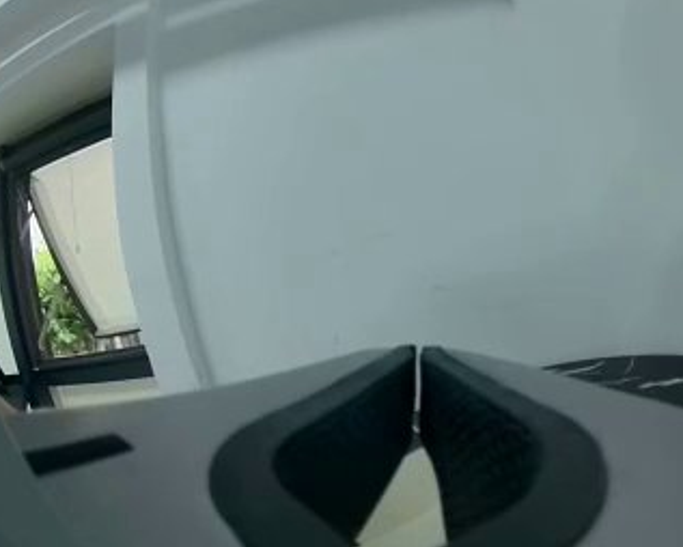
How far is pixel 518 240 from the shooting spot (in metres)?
0.635

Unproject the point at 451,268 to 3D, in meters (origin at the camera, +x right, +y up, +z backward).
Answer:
(0.227, 0.005, -0.659)

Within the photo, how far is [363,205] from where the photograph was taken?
2.180ft

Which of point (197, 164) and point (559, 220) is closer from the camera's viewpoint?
point (559, 220)

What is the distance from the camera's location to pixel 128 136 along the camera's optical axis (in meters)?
0.668

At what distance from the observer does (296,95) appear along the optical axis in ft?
2.146

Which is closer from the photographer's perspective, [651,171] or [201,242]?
[651,171]

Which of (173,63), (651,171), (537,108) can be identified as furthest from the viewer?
(173,63)

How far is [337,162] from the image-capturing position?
2.165ft

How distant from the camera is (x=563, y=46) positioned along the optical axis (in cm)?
45.6

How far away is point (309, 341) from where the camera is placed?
0.711 m

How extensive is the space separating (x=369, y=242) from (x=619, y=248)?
53.8cm

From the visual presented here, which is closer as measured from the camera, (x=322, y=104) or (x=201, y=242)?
(x=322, y=104)

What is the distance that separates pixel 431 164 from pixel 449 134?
81mm

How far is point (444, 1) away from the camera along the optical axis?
1.921ft

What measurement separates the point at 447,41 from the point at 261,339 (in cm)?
79.5

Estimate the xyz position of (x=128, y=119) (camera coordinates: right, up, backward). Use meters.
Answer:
(-0.513, 0.318, -0.665)

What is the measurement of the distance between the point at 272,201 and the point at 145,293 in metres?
0.341

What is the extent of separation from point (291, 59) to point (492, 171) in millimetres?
530

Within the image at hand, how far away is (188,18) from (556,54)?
3.034 ft

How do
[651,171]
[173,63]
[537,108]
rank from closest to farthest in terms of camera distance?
[651,171]
[537,108]
[173,63]

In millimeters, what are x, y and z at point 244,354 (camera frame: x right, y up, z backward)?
(-209, -176, -731)

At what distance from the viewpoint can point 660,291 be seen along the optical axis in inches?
17.47
